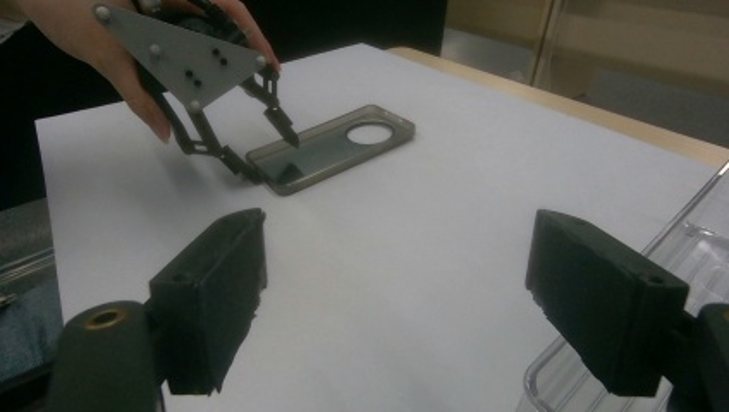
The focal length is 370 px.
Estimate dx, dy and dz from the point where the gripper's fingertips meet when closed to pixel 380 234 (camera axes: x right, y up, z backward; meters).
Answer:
(0.004, -0.012, -0.168)

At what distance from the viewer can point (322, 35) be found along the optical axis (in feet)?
4.12

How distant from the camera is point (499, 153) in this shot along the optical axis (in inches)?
14.46

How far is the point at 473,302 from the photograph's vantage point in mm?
231

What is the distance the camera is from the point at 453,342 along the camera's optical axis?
0.21 metres

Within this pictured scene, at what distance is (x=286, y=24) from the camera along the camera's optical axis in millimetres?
1158

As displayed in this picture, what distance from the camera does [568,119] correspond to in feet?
1.38

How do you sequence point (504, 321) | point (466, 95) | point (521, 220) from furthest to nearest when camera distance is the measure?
point (466, 95) > point (521, 220) > point (504, 321)

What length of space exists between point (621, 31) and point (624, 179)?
1458 mm

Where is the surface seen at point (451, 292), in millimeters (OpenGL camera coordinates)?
(56, -54, -237)

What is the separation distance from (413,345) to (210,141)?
0.711 feet

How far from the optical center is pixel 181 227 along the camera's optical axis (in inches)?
11.43

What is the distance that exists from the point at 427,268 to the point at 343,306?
6.3 cm

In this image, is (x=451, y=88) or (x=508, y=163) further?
(x=451, y=88)

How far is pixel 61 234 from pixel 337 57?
44.8 centimetres

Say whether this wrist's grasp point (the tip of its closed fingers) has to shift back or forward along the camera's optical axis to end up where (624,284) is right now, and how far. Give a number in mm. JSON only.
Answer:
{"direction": "back", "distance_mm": 44}

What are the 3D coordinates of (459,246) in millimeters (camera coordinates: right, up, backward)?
(69, -28, -269)

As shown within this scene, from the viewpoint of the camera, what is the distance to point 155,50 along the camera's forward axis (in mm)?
222

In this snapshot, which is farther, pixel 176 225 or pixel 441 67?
pixel 441 67

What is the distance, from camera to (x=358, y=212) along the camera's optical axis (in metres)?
0.30

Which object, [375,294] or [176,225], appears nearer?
[375,294]

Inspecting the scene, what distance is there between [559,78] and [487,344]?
1957 millimetres

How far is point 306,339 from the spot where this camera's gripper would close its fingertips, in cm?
12.9

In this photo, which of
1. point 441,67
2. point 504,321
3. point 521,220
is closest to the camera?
point 504,321

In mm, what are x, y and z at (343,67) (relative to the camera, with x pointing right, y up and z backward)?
(-31, 211, -560)

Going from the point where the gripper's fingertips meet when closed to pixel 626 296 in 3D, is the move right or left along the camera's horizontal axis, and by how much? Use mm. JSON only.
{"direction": "right", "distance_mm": 39}

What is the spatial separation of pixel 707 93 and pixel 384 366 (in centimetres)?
166.9
